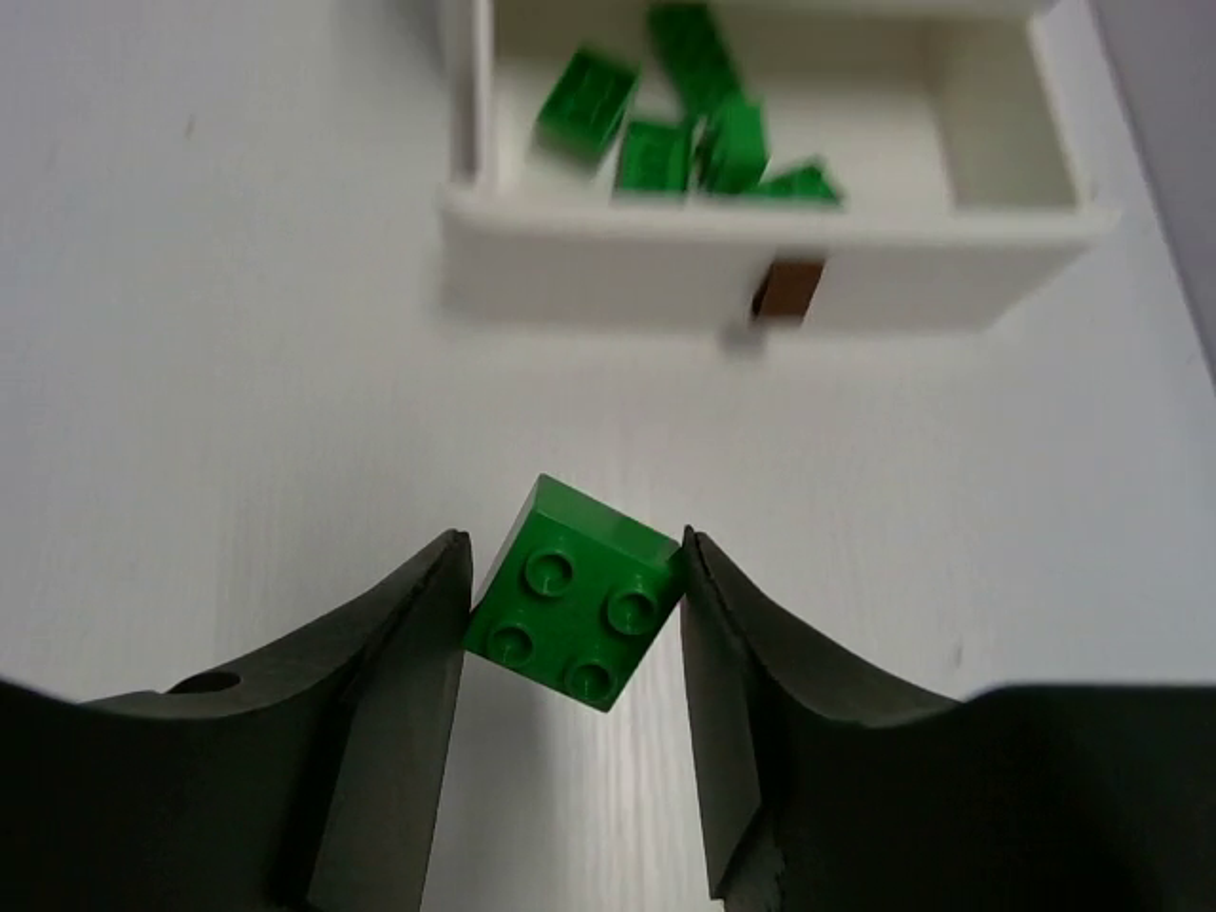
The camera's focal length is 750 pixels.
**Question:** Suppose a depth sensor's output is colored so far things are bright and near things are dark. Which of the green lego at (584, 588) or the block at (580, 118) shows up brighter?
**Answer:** The block.

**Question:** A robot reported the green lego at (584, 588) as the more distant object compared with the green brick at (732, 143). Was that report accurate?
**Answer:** No.

